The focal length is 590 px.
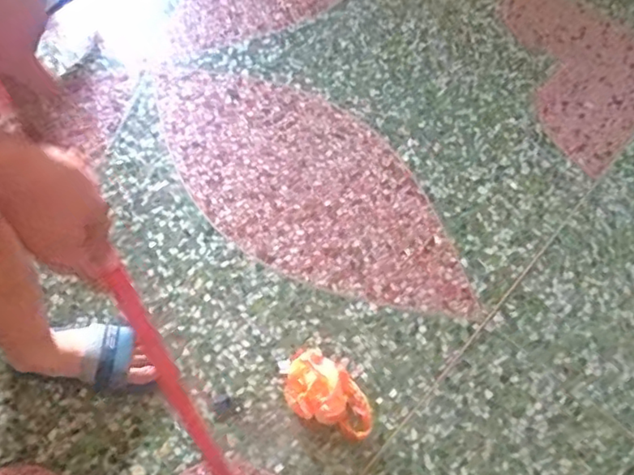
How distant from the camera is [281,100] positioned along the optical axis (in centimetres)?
137.8

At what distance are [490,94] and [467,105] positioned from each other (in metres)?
0.068

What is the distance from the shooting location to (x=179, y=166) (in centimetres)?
128.1

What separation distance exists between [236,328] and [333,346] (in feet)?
0.615

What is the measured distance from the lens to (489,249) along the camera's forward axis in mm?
1209

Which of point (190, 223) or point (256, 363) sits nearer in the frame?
point (256, 363)

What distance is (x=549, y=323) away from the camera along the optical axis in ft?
3.714

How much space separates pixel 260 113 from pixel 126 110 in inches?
12.13

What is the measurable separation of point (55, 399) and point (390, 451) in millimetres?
595

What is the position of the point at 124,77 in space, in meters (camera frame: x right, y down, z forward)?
(-0.457, -0.380, 1.394)

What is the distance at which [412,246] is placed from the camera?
1.201 m

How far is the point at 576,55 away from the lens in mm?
1493

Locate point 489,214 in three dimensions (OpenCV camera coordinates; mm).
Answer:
(367, -49, 1250)

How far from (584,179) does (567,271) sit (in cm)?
23.7

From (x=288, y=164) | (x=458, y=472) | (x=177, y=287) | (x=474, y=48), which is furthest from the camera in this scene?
(x=474, y=48)

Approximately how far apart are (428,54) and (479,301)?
2.195ft

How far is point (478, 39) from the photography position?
4.895 feet

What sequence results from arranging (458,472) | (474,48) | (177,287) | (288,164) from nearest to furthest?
1. (458,472)
2. (177,287)
3. (288,164)
4. (474,48)

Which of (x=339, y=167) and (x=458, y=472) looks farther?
(x=339, y=167)

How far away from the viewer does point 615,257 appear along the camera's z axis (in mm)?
1202

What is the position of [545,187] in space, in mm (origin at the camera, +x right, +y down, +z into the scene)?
(497, -109, 1277)

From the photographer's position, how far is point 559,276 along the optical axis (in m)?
1.175
